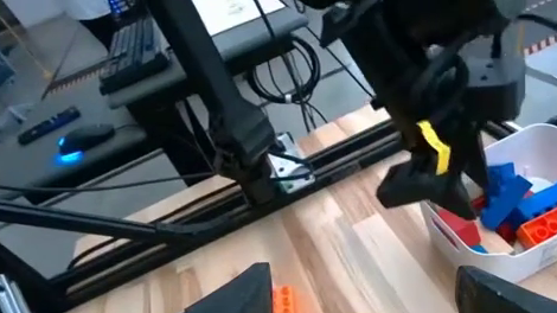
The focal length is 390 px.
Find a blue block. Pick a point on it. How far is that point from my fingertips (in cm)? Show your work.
Where the fingertips would meet: pixel (369, 280), depth ≈ 10.9 cm
Blue block: pixel (504, 202), depth ≈ 42.9 cm
Forward = object depth - fingertip depth = 42.9 - 10.9 = 32.0 cm
Right of the fingertips ≈ 18.3 cm
Down from the fingertips ≈ -3.3 cm
Distance = √(forward² + right² + down²) = √(32.0² + 18.3² + (-3.3)²) = 37.0 cm
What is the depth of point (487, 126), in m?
0.613
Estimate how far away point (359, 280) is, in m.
0.489
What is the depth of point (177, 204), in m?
0.704
